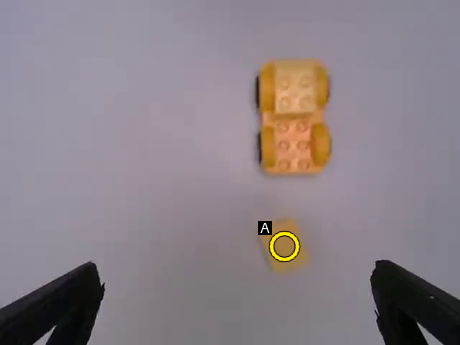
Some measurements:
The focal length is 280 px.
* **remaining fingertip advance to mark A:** 4.7 in
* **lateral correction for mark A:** Right
